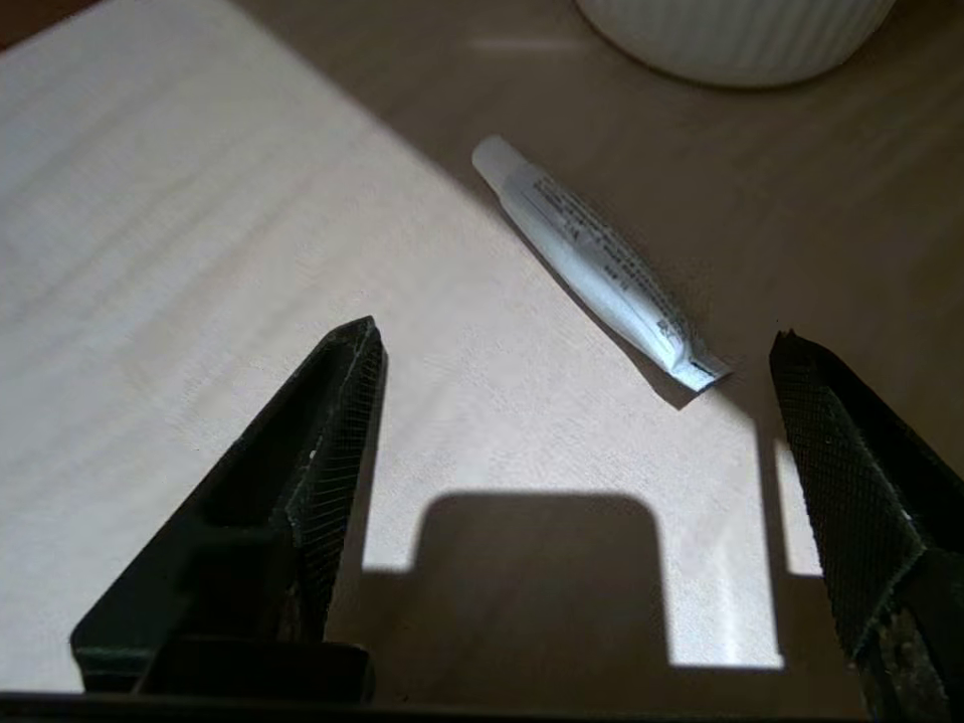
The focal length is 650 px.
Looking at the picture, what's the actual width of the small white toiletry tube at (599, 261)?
It measures about 0.6 in.
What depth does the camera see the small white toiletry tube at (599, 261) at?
Depth: 5.3 in.
